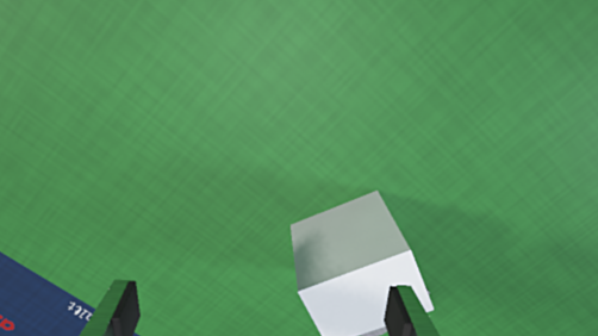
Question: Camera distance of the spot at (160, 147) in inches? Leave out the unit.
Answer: 7.7

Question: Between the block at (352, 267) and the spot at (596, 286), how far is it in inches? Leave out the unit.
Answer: 6.7

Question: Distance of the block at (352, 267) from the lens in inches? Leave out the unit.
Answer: 6.8

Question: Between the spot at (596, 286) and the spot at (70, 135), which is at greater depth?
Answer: spot at (596, 286)

